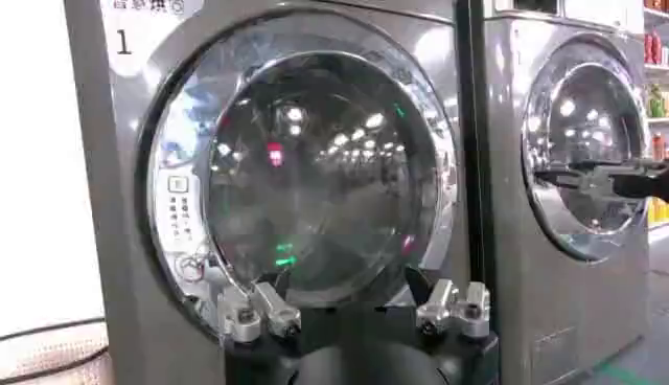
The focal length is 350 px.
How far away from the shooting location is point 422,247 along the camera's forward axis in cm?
63.9

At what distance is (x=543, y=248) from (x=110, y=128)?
0.920m

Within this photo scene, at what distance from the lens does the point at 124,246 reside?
46.8cm

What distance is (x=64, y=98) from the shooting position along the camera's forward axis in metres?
1.106

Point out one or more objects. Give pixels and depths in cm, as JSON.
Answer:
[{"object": "door", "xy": [304, 167], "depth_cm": 61.5}]

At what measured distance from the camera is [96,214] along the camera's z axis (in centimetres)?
46.2

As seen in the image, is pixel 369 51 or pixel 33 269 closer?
pixel 369 51

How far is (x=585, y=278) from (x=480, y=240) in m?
0.377

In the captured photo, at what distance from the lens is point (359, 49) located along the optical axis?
582 mm

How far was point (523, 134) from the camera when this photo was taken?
777mm

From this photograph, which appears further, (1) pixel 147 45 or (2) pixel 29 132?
(2) pixel 29 132

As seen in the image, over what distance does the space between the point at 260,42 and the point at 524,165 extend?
0.632 m

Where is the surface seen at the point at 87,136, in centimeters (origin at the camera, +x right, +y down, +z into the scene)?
(-32.4, -7.4, 45.2)

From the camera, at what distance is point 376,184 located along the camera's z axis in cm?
64.7

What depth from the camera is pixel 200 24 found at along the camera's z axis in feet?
1.568

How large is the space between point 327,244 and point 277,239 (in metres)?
0.093

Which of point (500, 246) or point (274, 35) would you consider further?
point (500, 246)

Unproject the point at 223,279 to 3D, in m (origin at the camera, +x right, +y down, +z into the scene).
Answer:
(-0.161, 0.128, 0.507)
